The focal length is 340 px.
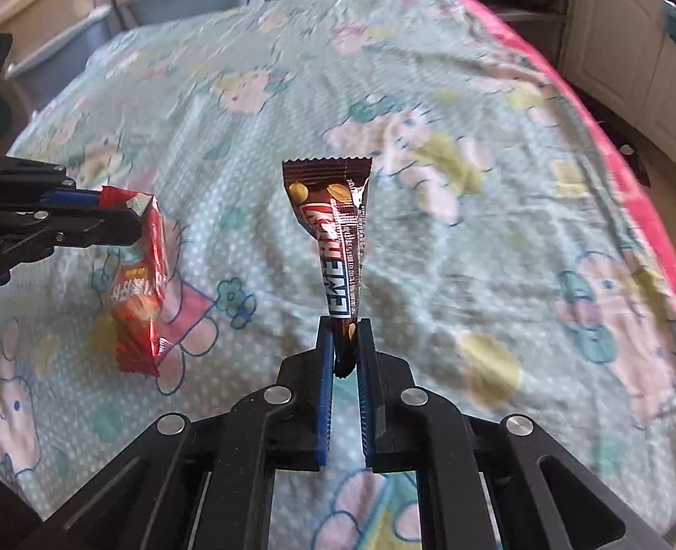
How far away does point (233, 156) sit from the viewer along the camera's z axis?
22.7cm

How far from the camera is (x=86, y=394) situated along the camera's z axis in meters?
0.14

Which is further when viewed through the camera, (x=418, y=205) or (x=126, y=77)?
(x=126, y=77)

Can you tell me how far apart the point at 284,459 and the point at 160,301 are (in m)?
0.10

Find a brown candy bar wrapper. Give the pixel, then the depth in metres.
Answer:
(336, 235), 0.112 metres

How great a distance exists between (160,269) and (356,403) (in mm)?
102

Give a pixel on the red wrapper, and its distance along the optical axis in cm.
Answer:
(141, 285), 13.0 cm

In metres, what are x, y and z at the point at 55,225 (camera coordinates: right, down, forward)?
(-0.122, -0.018, 0.109)

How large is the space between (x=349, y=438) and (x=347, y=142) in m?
0.18

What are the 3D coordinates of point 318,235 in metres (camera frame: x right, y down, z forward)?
(-0.007, -0.013, 0.112)

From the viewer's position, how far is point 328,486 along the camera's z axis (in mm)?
115

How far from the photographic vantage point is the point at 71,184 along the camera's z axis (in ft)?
0.47

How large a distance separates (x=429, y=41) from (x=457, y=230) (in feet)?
0.92

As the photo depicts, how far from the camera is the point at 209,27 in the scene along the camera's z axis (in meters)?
0.46

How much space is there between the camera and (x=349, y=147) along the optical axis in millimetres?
218

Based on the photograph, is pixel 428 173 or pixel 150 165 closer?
pixel 428 173

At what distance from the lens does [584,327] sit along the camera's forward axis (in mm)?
134

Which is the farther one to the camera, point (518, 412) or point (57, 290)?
point (57, 290)

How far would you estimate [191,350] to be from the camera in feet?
0.50
